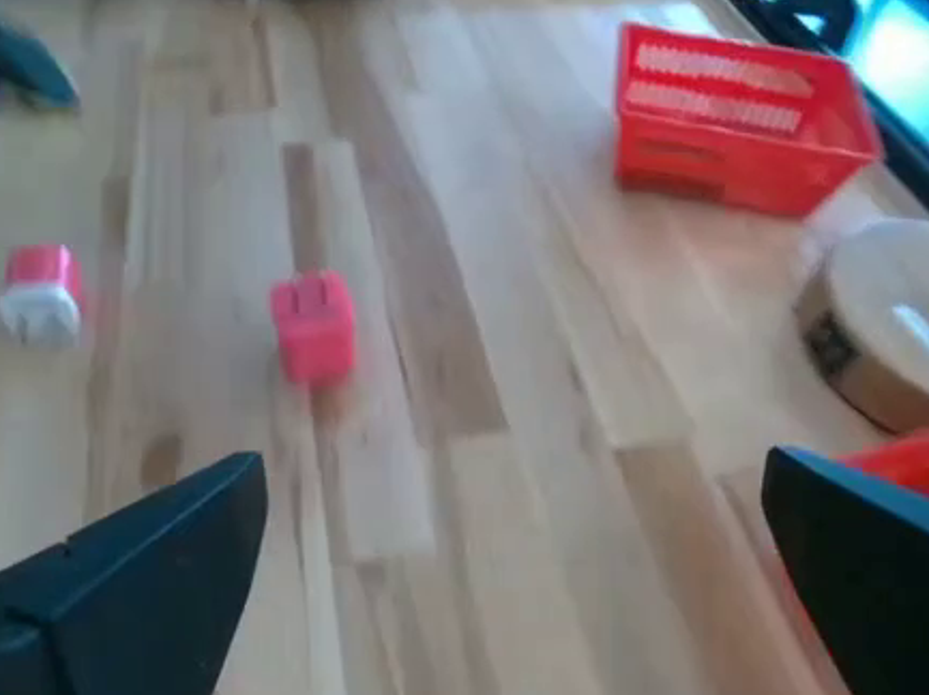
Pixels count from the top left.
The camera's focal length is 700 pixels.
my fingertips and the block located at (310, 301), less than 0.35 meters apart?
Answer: yes
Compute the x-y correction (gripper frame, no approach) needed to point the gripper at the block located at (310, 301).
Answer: 0.080 meters left, then 0.030 meters down
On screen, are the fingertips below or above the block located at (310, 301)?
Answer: below
